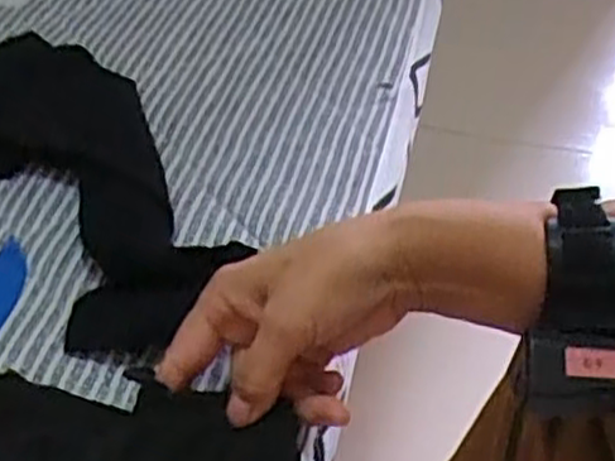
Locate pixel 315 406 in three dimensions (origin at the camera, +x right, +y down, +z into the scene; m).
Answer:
(0.004, 0.077, 0.390)

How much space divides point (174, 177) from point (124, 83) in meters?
0.090

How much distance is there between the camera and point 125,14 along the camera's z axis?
2.245ft

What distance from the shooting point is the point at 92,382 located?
0.434 m

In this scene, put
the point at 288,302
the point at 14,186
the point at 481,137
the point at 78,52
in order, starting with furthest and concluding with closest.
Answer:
1. the point at 481,137
2. the point at 78,52
3. the point at 14,186
4. the point at 288,302

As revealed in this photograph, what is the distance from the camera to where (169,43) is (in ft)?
2.170

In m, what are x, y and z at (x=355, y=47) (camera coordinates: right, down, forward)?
(0.036, -0.137, 0.665)

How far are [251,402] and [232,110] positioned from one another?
254 mm

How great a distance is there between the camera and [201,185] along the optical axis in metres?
0.535

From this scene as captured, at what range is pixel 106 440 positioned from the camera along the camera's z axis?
15.23 inches

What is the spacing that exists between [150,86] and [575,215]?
1.048 feet

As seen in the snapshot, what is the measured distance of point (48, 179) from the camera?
1.739 feet

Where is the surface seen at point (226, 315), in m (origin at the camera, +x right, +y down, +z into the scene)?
(-0.035, 0.037, 0.395)

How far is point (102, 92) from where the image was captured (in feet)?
1.862

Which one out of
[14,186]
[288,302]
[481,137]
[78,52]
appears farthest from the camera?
[481,137]

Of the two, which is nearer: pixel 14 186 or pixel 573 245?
pixel 573 245

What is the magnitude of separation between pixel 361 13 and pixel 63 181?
11.02 inches

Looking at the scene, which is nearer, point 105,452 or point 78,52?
point 105,452

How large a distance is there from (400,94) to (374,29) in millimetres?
73

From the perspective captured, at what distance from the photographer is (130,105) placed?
1.874 ft

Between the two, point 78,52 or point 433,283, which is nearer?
point 433,283

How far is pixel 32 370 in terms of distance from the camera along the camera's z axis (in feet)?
1.439

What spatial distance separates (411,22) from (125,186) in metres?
0.290
